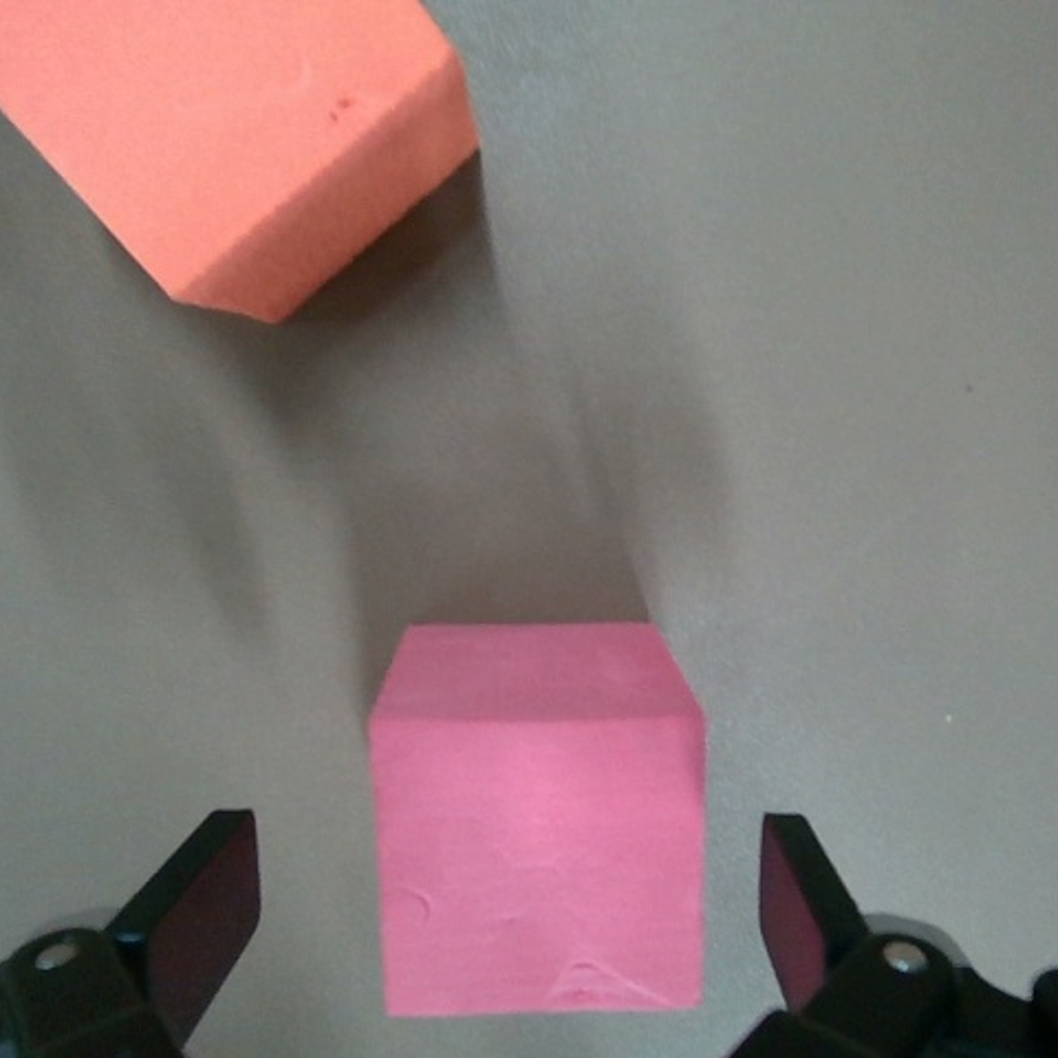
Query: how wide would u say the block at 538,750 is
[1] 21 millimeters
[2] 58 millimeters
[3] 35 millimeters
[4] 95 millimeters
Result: 2
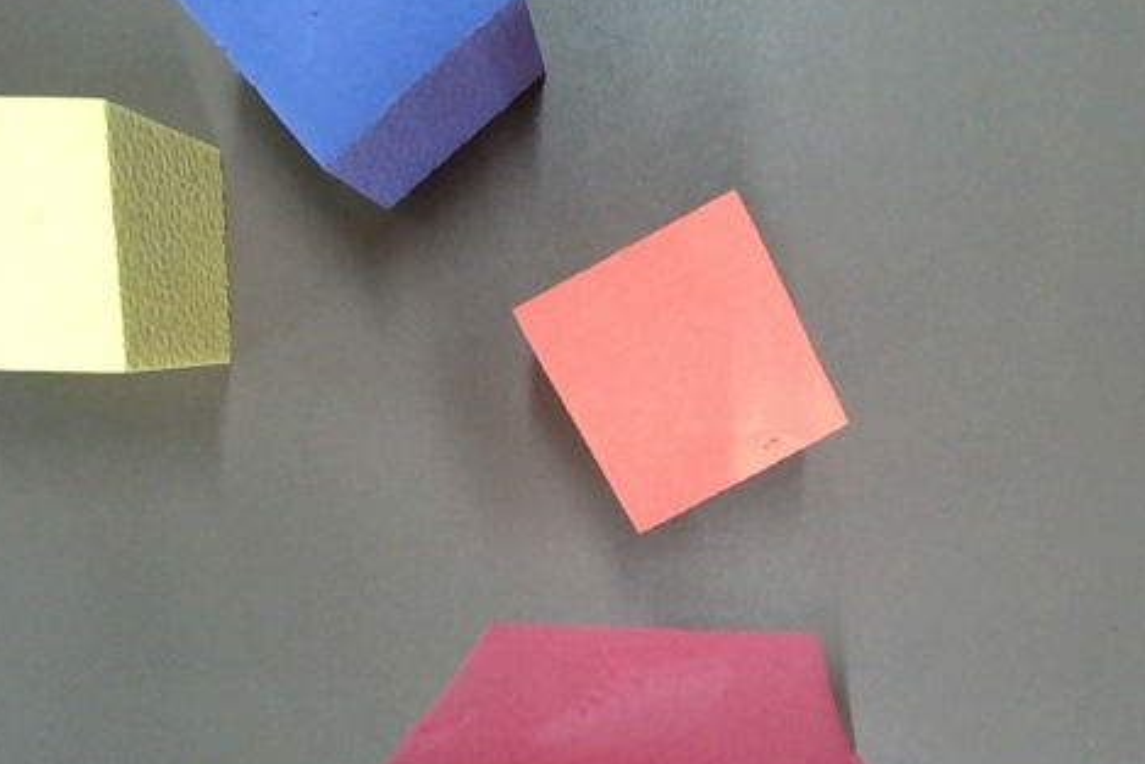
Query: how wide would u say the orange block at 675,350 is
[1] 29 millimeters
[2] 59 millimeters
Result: 2
